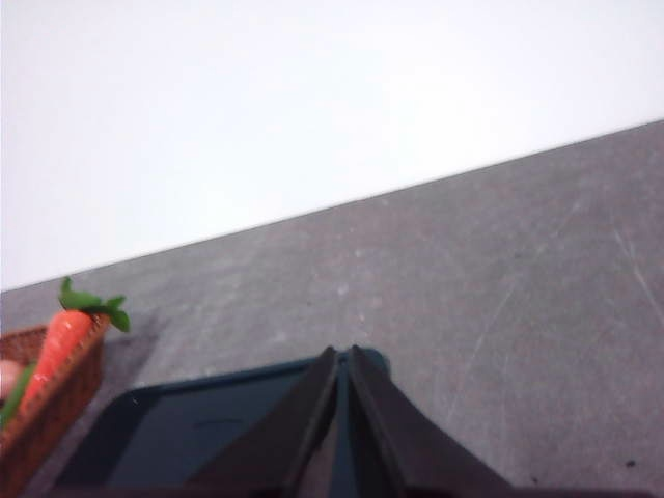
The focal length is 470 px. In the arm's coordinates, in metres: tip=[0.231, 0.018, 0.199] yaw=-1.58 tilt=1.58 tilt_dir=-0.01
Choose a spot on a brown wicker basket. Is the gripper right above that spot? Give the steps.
Brown wicker basket: at (35, 430)
Going straight down, the gripper lands: below the picture
Offset right in the picture ≈ -0.305 m
Offset up in the picture ≈ 0.202 m
Picture right, in the arm's axes = (cos(yaw), sin(yaw)) = (cos(-1.58), sin(-1.58)) = (-0.009, -1.000)
Picture up, in the arm's axes = (-sin(yaw), cos(yaw)) = (1.000, -0.009)
Move = offset right × picture right + offset up × picture up = -0.305 × (-0.009, -1.000) + 0.202 × (1.000, -0.009) = (0.205, 0.303) m
New position = tip + move = (0.231, 0.018) + (0.205, 0.303) = (0.436, 0.321) m
Distance to move = √(0.205² + 0.303²) = 0.366 m
Lined up (within 0.02 m)? 0.366 ≥ 0.02, so no
